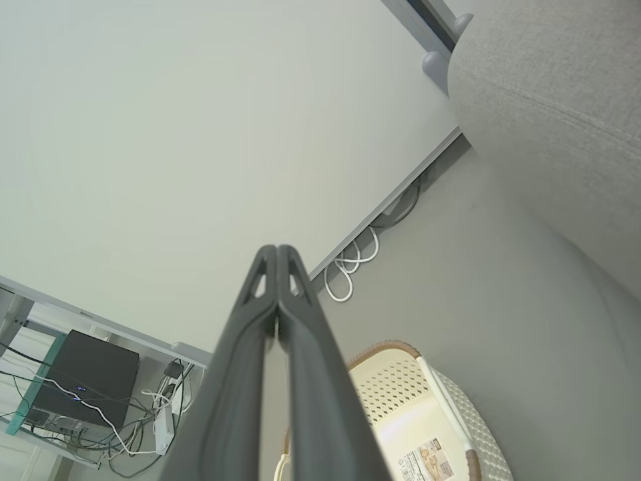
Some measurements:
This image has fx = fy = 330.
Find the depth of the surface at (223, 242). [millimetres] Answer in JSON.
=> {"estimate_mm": 751}
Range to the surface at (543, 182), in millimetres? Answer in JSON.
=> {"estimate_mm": 295}
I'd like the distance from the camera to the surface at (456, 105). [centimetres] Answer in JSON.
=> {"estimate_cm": 41.0}
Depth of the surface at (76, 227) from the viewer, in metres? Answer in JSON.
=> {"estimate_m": 0.652}
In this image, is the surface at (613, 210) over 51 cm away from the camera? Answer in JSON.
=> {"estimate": false}
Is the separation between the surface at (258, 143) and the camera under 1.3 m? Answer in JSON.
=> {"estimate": true}
